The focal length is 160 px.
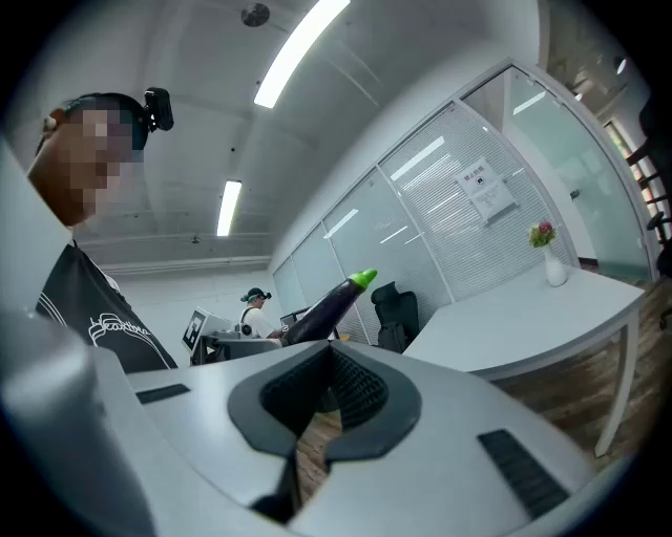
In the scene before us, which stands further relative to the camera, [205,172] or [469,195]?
[205,172]

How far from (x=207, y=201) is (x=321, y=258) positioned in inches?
107.56

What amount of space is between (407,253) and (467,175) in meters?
0.935

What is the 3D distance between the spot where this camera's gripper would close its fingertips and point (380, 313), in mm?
1708

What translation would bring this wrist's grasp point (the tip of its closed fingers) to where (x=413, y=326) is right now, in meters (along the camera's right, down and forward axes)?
(0.734, 0.507, 1.225)

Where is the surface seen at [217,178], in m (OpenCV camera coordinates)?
(-2.184, -1.644, 2.360)

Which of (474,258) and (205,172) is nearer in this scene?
(474,258)

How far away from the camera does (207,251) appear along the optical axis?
3.363 metres

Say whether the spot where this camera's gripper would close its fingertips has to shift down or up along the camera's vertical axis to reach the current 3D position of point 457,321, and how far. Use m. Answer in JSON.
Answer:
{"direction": "down", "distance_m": 0.297}

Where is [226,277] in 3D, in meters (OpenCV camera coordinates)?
(-2.686, 0.276, 3.500)

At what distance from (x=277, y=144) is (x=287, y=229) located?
5.495 ft

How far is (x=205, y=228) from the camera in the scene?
3.182 meters

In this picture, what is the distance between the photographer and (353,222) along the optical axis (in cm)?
204.5

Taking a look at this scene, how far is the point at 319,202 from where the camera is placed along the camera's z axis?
2.471 m

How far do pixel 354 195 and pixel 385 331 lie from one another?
1696mm

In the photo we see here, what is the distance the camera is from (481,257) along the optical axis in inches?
41.71

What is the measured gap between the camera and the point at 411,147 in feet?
4.519

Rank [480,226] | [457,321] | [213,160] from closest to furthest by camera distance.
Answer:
[457,321] < [480,226] < [213,160]

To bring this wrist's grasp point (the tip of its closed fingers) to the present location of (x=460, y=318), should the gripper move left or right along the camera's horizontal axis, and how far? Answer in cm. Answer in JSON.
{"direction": "right", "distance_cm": 82.5}

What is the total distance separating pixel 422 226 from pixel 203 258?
4174 mm

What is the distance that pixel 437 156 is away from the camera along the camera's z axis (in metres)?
1.210

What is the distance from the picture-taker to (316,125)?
2.155 metres

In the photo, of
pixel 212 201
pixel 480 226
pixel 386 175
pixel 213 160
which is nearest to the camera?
pixel 480 226

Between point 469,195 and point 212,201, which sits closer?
point 469,195

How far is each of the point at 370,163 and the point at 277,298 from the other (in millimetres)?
3575

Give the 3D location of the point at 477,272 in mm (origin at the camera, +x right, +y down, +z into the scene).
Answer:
(1220, 50, 1090)

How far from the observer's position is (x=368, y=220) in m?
1.878
